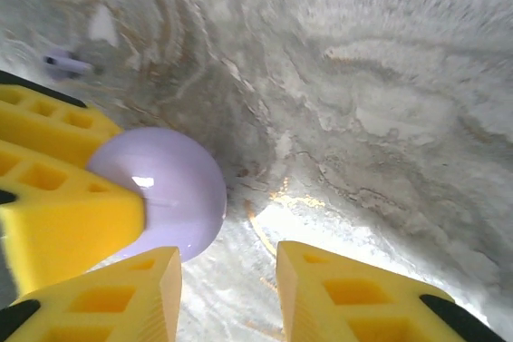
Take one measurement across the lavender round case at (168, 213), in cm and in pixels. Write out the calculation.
Physical span ≈ 4.6 cm
Edge pixels: (140, 128), (185, 261)
Apparent span = √((185 − 140)² + (261 − 128)²) = 140 px
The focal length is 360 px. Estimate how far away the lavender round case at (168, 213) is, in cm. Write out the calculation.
Distance from the camera = focal length × physical span ÷ apparent span = 360 × 4.6 ÷ 140 = 11.8 cm
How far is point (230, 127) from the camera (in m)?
0.131
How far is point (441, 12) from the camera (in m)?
0.088
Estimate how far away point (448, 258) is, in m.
0.094
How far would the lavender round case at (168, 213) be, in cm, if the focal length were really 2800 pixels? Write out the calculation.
Distance from the camera = focal length × physical span ÷ apparent span = 2800 × 4.6 ÷ 140 = 92.0 cm
